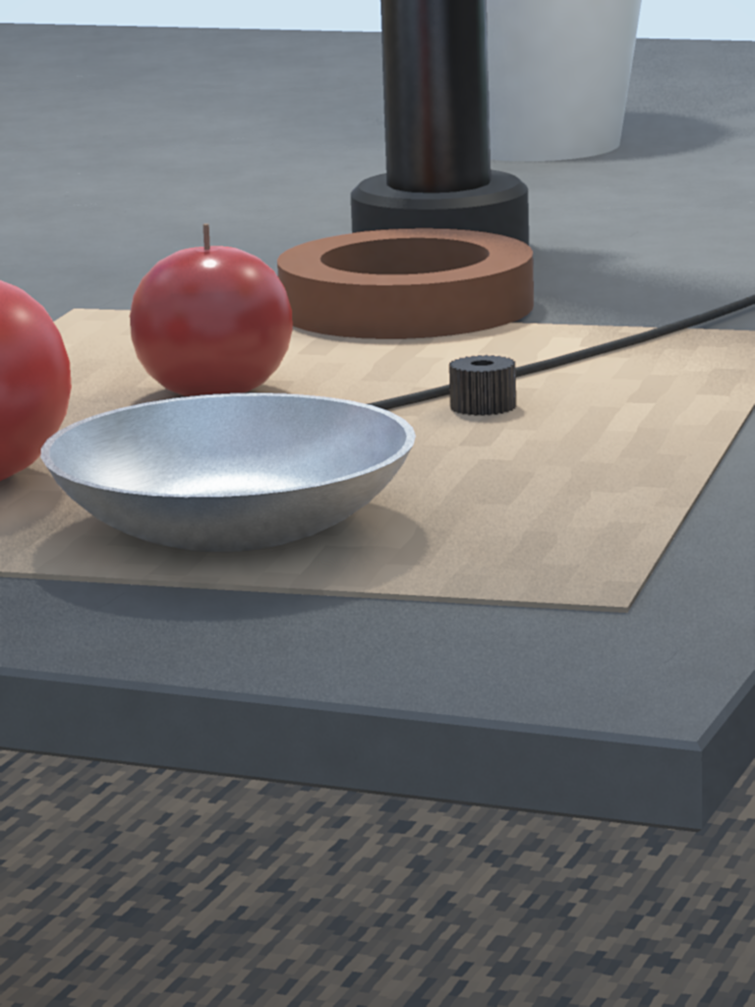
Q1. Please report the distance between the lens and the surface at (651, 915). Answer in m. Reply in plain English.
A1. The range from the camera to the surface at (651, 915) is 2.47 meters.

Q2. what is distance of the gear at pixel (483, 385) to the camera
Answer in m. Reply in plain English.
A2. As far as I can tell, the gear at pixel (483, 385) is 1.24 meters from the camera.

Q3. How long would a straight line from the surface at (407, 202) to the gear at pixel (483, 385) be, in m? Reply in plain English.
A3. As the crow flies, the surface at (407, 202) to the gear at pixel (483, 385) is 0.27 meters.

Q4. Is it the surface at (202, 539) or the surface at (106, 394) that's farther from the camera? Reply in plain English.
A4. From the camera's viewpoint, the farther of the surface at (202, 539) and the surface at (106, 394) is the surface at (106, 394).

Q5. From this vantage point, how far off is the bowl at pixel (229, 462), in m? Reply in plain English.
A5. The bowl at pixel (229, 462) has a depth from the camera of 1.15 meters.

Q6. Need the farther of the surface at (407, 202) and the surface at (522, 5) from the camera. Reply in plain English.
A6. Of the two, the surface at (407, 202) and the surface at (522, 5), the farther is the surface at (522, 5).

